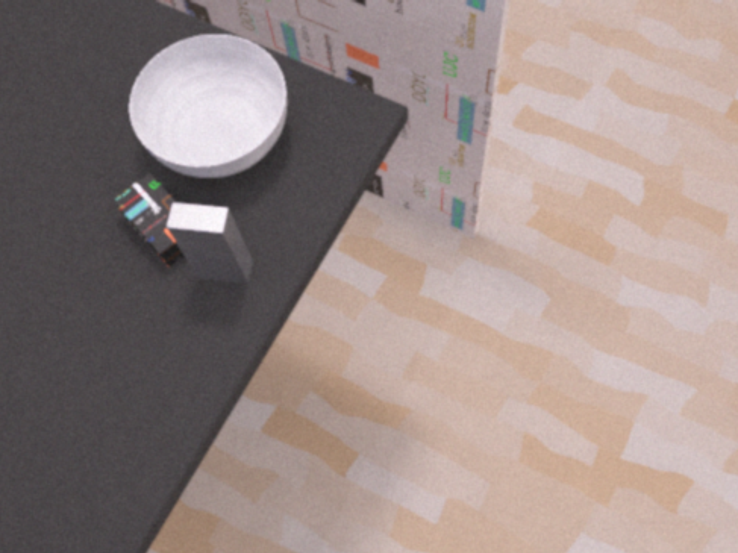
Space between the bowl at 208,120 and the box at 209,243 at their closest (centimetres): 6.9
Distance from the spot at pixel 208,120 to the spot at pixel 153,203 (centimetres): 13.2
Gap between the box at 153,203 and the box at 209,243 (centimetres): 1.5
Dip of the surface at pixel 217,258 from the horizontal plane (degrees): 90
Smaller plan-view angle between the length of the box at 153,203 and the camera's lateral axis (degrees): 48
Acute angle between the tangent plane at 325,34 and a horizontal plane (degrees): 90
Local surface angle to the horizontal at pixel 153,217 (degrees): 0
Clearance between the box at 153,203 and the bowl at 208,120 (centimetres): 1.7
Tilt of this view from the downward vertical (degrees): 23
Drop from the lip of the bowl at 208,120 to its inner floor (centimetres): 6.5
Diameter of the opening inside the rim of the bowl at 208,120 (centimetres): 16.2
